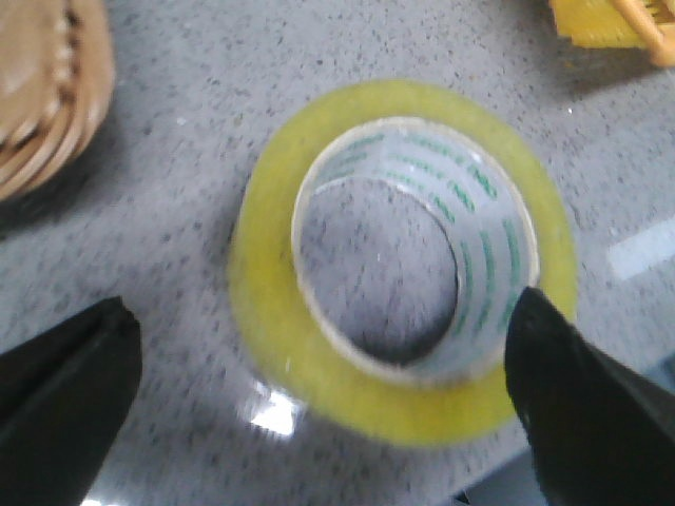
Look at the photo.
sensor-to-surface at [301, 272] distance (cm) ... 14.7
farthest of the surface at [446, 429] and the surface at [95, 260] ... surface at [95, 260]
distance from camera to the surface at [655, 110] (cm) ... 27.5
